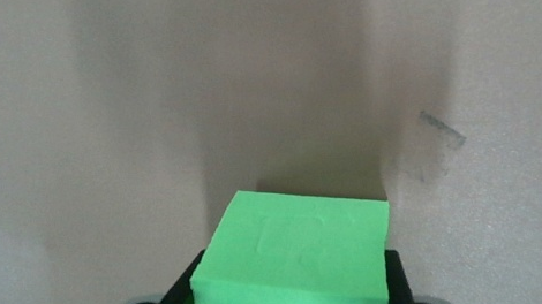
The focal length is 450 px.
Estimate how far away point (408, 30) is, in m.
0.161
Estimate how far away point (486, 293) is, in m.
0.181
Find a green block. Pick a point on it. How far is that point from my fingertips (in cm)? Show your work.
Where the fingertips would meet: pixel (297, 288), depth: about 16.4 cm
Green block: pixel (290, 288), depth: about 12.1 cm
Ahead = object depth - fingertip depth = 12.1 - 16.4 = -4.3 cm
Right of the fingertips: about 0.1 cm
Down from the fingertips: about -1.7 cm
Straight-line distance = sqrt(ahead^2 + right^2 + down^2) = sqrt((-4.3)^2 + 0.1^2 + (-1.7)^2) = 4.6 cm
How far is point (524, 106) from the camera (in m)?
0.161
